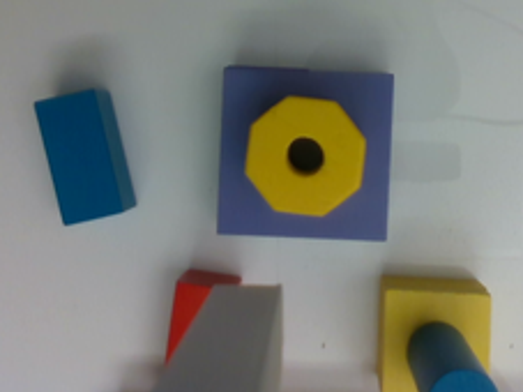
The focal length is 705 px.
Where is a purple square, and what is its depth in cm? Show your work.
Position in the image: (367, 105)
Opposite edges: (222, 149), (390, 157)
Span in the image = √((390 − 222)² + (157 − 149)²) = 168 px
Real span ≈ 7.9 cm
Depth = focal length × real span ÷ span in the image = 705 × 7.9 ÷ 168 = 33.2 cm
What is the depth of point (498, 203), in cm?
36.0
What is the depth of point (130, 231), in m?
0.362
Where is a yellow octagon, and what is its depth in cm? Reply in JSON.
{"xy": [305, 157], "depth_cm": 32.1}
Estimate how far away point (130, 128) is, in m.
0.362
